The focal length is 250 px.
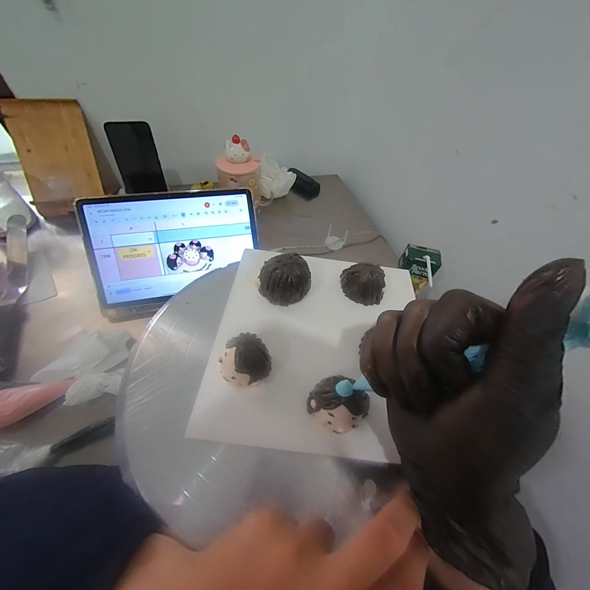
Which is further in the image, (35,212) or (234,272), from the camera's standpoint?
(35,212)

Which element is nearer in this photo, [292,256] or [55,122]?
[292,256]

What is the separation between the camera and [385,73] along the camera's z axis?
65.4cm

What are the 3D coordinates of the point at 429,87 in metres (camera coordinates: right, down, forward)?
(0.344, -0.530, 0.647)

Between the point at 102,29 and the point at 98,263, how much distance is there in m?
0.453

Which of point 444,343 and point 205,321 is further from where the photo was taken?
point 205,321

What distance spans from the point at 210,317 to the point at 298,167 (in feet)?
1.937

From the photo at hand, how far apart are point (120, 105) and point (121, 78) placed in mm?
53

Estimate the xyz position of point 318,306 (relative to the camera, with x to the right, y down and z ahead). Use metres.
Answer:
(0.026, 0.013, 0.287)

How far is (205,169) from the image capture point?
0.698m

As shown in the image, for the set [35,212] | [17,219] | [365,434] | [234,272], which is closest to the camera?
[365,434]

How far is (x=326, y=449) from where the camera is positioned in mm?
202

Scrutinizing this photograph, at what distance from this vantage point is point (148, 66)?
0.546 metres

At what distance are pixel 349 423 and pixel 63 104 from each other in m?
0.716

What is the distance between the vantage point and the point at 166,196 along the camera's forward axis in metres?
0.412

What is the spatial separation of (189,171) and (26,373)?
0.551 metres

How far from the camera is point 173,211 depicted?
0.401 metres

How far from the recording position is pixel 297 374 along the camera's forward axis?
235 millimetres

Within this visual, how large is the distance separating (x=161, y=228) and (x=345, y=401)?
376mm

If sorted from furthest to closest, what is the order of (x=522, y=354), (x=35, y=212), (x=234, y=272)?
(x=35, y=212), (x=234, y=272), (x=522, y=354)

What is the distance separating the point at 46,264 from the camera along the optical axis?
450 mm

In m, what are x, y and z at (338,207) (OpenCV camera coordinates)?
(0.113, -0.227, 0.661)

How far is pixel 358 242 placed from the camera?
22.27 inches
